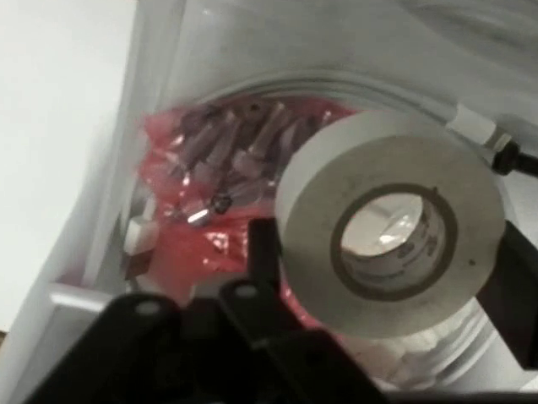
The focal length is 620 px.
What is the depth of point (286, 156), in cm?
18.7
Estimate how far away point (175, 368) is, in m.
0.114
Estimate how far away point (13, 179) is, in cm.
32.9
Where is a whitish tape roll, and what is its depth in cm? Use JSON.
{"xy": [386, 154], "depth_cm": 14.7}
